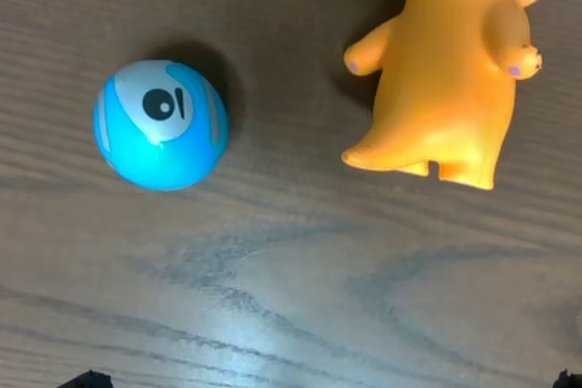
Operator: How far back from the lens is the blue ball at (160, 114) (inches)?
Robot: I'd say 8in.
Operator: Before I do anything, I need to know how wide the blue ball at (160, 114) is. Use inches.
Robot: I'd estimate 2in.
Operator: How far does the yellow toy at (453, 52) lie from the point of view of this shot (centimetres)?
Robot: The yellow toy at (453, 52) sits about 20cm away.
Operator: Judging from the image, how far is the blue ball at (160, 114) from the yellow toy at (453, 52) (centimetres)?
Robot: Close to 12cm.
